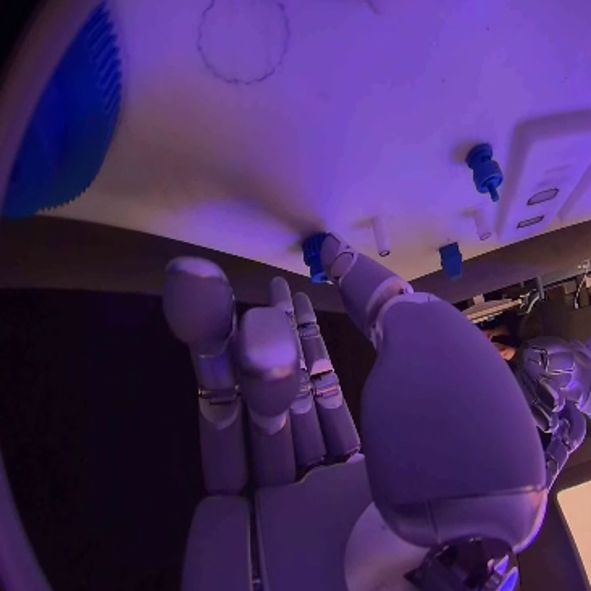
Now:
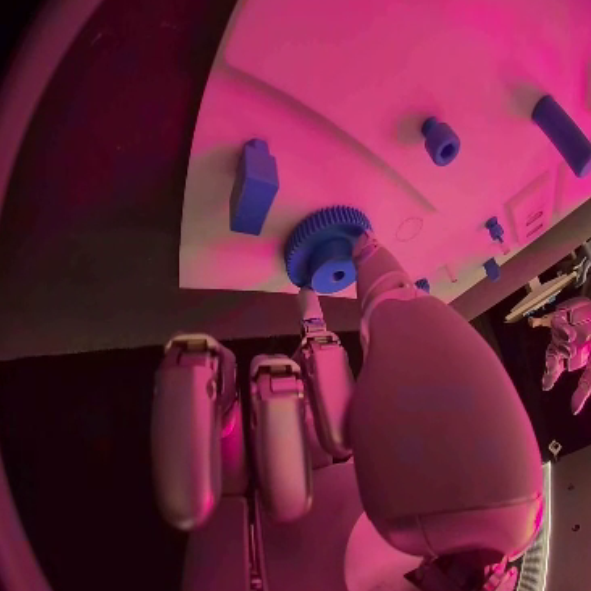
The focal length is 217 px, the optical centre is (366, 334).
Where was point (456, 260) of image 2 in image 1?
[394, 215]
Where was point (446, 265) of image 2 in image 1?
[373, 218]
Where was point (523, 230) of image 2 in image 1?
[519, 211]
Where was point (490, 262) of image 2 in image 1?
[450, 247]
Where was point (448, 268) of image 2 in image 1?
[375, 225]
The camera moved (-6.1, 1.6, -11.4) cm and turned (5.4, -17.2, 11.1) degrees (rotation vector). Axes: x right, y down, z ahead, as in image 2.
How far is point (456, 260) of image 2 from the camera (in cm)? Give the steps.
In image 1: (394, 215)
Lens distortion: too large to triangulate
Depth ≈ 23.5 cm
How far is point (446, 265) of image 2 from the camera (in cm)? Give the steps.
In image 1: (373, 218)
Lens distortion: too large to triangulate
Depth ≈ 23.4 cm
